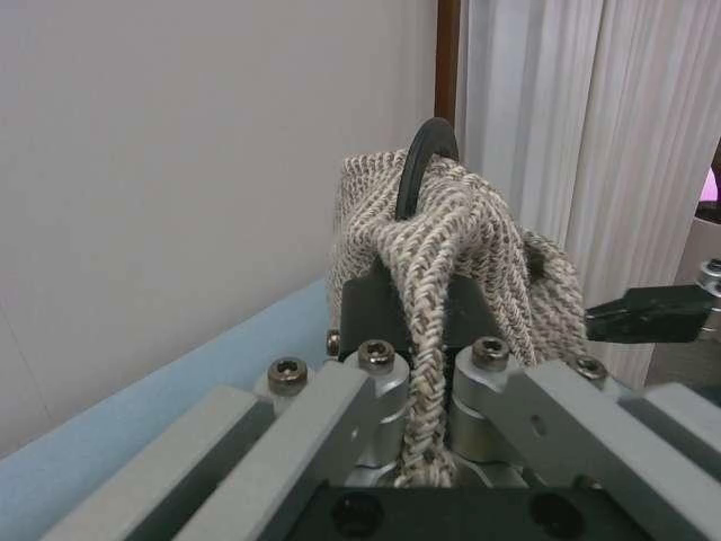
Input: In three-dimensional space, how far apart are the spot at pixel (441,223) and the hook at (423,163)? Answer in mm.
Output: 41 mm
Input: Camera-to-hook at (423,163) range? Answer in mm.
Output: 201 mm
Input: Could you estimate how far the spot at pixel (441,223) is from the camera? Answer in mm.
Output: 173 mm
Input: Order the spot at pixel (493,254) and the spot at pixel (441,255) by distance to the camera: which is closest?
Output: the spot at pixel (441,255)
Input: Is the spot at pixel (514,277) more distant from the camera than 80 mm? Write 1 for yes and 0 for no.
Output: 1
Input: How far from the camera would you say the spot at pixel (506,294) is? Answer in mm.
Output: 195 mm
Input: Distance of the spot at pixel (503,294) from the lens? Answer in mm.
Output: 194 mm
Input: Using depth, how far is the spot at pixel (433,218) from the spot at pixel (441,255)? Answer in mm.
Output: 22 mm
